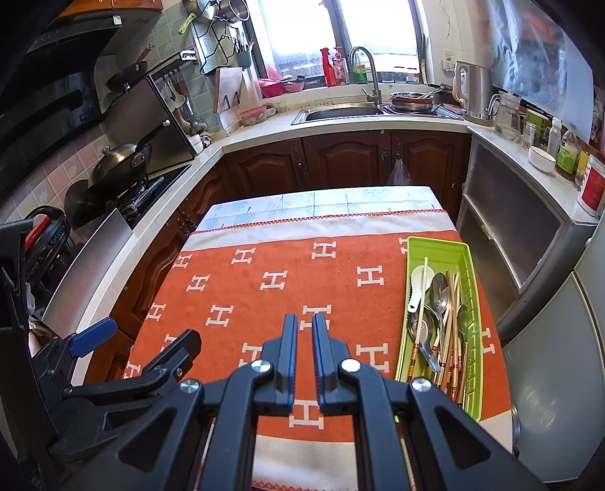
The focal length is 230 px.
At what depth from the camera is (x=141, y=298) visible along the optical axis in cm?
48.9

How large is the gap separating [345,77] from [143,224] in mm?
1313

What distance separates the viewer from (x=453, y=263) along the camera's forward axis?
361 mm

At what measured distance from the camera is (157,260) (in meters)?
0.56

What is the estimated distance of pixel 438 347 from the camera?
0.26 meters

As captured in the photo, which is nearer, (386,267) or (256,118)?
(386,267)

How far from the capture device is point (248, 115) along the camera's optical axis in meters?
1.04

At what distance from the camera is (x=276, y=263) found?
1.484ft

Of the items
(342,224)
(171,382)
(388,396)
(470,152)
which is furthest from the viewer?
(470,152)

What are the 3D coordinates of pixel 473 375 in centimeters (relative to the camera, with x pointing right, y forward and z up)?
(21.6, 20.6, -14.7)

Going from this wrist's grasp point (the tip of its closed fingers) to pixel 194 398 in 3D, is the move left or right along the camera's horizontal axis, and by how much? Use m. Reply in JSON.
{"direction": "left", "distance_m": 0.037}

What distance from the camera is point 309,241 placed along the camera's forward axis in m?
0.48

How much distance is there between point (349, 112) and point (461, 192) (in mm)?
681

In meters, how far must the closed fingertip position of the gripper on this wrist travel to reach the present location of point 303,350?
0.21

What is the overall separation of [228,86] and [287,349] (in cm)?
122.0

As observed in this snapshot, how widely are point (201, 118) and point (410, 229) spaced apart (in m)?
1.09

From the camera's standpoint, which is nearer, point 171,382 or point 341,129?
point 171,382

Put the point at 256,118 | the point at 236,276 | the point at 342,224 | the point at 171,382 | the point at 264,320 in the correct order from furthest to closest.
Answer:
the point at 256,118 → the point at 342,224 → the point at 236,276 → the point at 264,320 → the point at 171,382

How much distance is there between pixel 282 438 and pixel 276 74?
167.1 centimetres

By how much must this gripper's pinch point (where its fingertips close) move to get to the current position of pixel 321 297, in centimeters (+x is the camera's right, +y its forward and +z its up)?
(2.8, 24.9, -2.5)

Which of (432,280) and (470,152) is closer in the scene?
(432,280)

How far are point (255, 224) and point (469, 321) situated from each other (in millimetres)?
498

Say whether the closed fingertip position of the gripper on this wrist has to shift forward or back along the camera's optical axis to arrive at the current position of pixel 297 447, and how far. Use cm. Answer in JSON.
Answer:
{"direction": "forward", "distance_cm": 9.1}

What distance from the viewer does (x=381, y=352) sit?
293 millimetres

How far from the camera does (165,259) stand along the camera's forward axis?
1.935 feet

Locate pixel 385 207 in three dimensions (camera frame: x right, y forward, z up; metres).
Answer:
(0.195, 0.519, 0.126)

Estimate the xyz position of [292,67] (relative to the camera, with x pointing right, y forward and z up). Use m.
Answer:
(-0.066, 1.070, 1.206)
